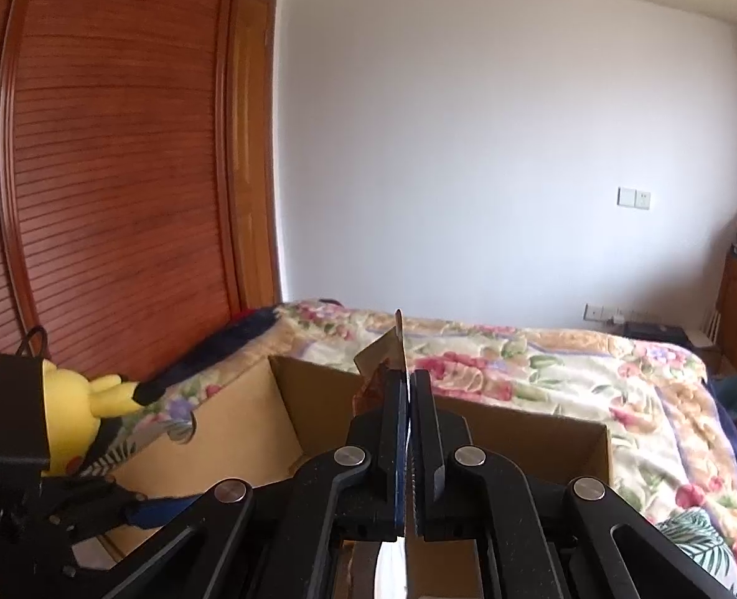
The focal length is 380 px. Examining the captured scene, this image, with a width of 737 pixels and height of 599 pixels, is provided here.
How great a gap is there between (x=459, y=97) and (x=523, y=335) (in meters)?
1.191

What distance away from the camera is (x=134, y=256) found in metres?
0.851

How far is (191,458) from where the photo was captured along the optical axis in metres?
0.268

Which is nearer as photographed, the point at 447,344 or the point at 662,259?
the point at 447,344

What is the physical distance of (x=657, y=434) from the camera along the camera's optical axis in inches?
25.63

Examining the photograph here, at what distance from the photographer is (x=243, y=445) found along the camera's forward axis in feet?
1.051

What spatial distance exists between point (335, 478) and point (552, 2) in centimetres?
202.4

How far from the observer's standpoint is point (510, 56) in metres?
1.435

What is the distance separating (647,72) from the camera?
1.182 m

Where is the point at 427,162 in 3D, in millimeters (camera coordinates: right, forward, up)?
(283, 1791, 672)

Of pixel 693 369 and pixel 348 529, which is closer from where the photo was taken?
pixel 348 529

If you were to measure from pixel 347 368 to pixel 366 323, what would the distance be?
0.914 feet

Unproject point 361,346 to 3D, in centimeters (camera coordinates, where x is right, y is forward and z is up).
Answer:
(-2.0, 112.3, -13.8)

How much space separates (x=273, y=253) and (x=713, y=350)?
2.479m

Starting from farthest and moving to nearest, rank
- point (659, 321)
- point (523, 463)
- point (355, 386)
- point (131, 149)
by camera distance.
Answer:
point (659, 321) > point (131, 149) > point (355, 386) > point (523, 463)

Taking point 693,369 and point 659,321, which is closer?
point 693,369

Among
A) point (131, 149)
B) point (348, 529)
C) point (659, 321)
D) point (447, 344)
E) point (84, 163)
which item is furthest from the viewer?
point (659, 321)

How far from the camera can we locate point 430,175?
1.809 m

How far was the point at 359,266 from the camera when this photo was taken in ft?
7.065

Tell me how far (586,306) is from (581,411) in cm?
113.3

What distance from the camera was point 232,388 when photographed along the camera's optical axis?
0.314 m

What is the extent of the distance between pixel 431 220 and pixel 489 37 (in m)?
0.981

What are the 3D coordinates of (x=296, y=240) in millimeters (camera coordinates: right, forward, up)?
(-434, 2263, 349)
